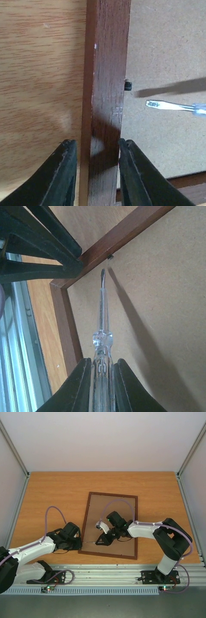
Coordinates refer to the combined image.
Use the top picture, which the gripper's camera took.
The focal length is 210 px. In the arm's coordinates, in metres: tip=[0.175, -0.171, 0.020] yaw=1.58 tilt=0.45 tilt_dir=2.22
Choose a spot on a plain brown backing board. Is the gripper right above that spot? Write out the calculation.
Plain brown backing board: pixel (194, 16)
Spot straight below the gripper: (98, 150)
Offset right in the picture ≈ 0.056 m
Offset up in the picture ≈ 0.062 m
Picture right, in the arm's axes = (cos(yaw), sin(yaw)) = (cos(1.58), sin(1.58)) = (-0.009, 1.000)
Picture up, in the arm's axes = (-sin(yaw), cos(yaw)) = (-1.000, -0.009)
Move = offset right × picture right + offset up × picture up = 0.056 × (-0.009, 1.000) + 0.062 × (-1.000, -0.009) = (-0.063, 0.055) m
Goal = tip + move = (0.175, -0.171) + (-0.063, 0.055) = (0.112, -0.116) m
Distance to move = √((-0.063)² + 0.055²) = 0.084 m
Lined up (within 0.02 m)? 0.084 ≥ 0.02, so no
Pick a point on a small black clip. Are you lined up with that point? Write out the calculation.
Small black clip: pixel (129, 86)
Spot straight below the gripper: (98, 150)
Offset right in the picture ≈ 0.018 m
Offset up in the picture ≈ 0.028 m
Picture right, in the arm's axes = (cos(yaw), sin(yaw)) = (cos(1.58), sin(1.58)) = (-0.009, 1.000)
Picture up, in the arm's axes = (-sin(yaw), cos(yaw)) = (-1.000, -0.009)
Move = offset right × picture right + offset up × picture up = 0.018 × (-0.009, 1.000) + 0.028 × (-1.000, -0.009) = (-0.028, 0.018) m
Goal = tip + move = (0.175, -0.171) + (-0.028, 0.018) = (0.147, -0.153) m
Distance to move = √((-0.028)² + 0.018²) = 0.033 m
Lined up (within 0.02 m)? 0.033 ≥ 0.02, so no
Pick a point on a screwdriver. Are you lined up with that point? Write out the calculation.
Screwdriver: pixel (204, 108)
Spot straight below the gripper: (98, 150)
Offset right in the picture ≈ 0.065 m
Offset up in the picture ≈ 0.012 m
Picture right, in the arm's axes = (cos(yaw), sin(yaw)) = (cos(1.58), sin(1.58)) = (-0.009, 1.000)
Picture up, in the arm's axes = (-sin(yaw), cos(yaw)) = (-1.000, -0.009)
Move = offset right × picture right + offset up × picture up = 0.065 × (-0.009, 1.000) + 0.012 × (-1.000, -0.009) = (-0.013, 0.065) m
Goal = tip + move = (0.175, -0.171) + (-0.013, 0.065) = (0.162, -0.106) m
Distance to move = √((-0.013)² + 0.065²) = 0.066 m
Lined up (within 0.02 m)? 0.066 ≥ 0.02, so no
